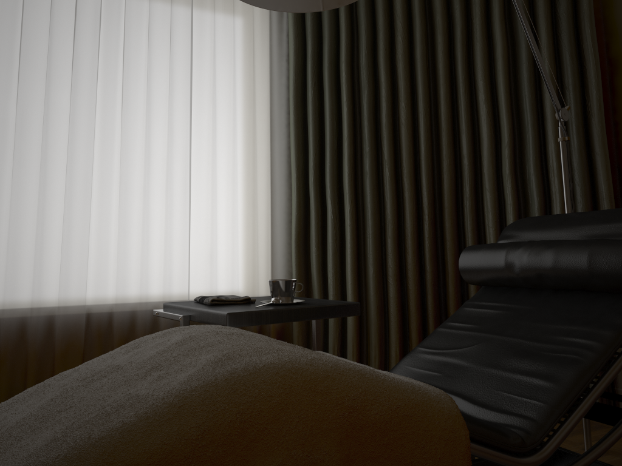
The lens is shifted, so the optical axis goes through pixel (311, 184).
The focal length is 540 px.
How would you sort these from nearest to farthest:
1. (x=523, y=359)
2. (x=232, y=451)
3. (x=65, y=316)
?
(x=232, y=451)
(x=523, y=359)
(x=65, y=316)

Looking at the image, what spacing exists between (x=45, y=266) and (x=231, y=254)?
84cm

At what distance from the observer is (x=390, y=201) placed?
2615mm

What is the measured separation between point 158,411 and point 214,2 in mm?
2466

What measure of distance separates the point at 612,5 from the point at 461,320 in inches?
74.6

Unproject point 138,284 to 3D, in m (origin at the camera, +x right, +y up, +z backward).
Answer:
(-0.80, -0.46, -2.49)

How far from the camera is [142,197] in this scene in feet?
8.34

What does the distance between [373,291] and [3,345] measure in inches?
63.4

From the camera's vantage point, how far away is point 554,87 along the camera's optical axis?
2459mm

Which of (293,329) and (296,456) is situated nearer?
(296,456)

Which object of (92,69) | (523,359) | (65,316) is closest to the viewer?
(523,359)

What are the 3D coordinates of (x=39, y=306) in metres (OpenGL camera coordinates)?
(-1.15, -0.52, -2.28)

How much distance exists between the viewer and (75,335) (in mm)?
2329

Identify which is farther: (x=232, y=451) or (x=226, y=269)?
(x=226, y=269)

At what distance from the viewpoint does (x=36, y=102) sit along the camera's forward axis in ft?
7.90

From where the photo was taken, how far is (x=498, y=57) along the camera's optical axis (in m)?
2.57

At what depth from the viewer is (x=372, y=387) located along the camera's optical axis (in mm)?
885

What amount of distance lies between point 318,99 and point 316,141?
0.74 ft

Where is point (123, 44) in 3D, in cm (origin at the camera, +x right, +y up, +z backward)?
(-91, 68, -260)

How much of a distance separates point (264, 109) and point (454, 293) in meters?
1.36

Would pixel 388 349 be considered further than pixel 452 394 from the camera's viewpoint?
Yes

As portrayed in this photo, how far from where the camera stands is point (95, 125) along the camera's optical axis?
99.2 inches

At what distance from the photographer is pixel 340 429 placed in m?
0.83
